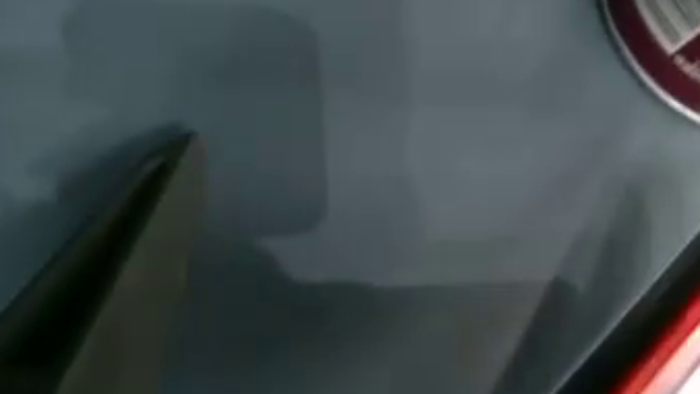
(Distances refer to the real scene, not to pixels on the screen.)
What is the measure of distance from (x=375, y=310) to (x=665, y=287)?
6.2 centimetres

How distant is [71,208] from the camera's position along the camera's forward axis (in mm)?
132

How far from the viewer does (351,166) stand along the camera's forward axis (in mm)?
138

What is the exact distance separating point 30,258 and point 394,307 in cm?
6.7

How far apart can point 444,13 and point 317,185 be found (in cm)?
4.9

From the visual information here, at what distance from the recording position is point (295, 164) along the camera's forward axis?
0.137 m

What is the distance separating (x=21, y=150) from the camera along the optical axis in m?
0.134

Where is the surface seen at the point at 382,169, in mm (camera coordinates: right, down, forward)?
(7, -6, 138)

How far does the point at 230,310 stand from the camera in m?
0.130

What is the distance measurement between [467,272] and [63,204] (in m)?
0.077

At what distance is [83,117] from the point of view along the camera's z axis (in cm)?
13.7

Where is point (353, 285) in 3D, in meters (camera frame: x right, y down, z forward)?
(0.001, 0.017, 0.132)

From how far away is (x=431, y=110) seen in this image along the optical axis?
0.467 ft

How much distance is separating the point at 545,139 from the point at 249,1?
0.229 feet

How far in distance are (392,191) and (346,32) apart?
37 millimetres

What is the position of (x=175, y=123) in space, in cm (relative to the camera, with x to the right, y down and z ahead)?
(-3.4, -1.4, 13.8)

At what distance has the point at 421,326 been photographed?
13.1 cm

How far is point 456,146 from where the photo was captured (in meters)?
0.141
